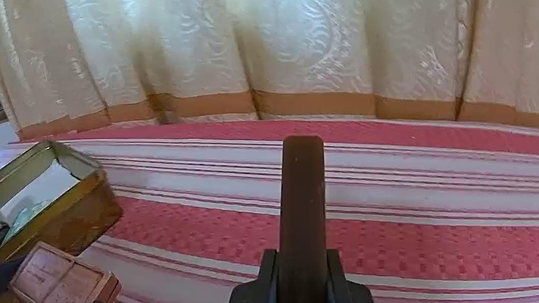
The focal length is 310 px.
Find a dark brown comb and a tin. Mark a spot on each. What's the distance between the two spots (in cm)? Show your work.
Dark brown comb: pixel (302, 260), depth ≈ 10.1 cm
Tin: pixel (87, 195), depth ≈ 21.3 cm
Gap in the image plane ≈ 17.5 cm
Depth gap = 21.3 - 10.1 = 11.2 cm
Distance = √(gap in the image plane² + depth gap²) = √(17.5² + 11.2²) = 20.8 cm
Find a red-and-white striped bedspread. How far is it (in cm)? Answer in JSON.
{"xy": [471, 235], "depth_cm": 20.1}
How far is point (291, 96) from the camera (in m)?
0.38
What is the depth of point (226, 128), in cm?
38.1
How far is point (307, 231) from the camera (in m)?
0.10
